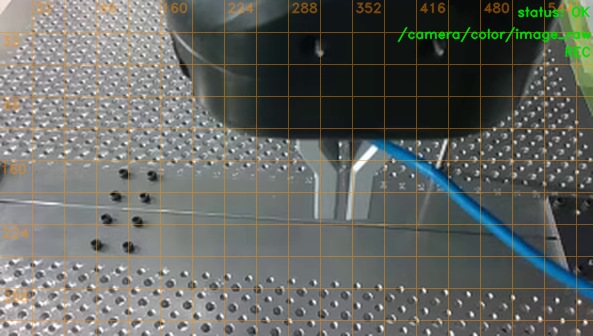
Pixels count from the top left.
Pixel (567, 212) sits 54.7 centimeters from the camera.
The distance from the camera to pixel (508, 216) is 54.9 centimeters.
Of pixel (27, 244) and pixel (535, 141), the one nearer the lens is pixel (27, 244).
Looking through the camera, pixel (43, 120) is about 63.2 centimeters away.
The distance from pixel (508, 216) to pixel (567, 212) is 5.9 centimeters.
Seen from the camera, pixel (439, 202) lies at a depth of 56.1 centimeters.
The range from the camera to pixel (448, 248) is 52.3 centimeters.
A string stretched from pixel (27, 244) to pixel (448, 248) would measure 40.4 centimeters.
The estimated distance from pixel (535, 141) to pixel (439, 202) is 15.4 centimeters.
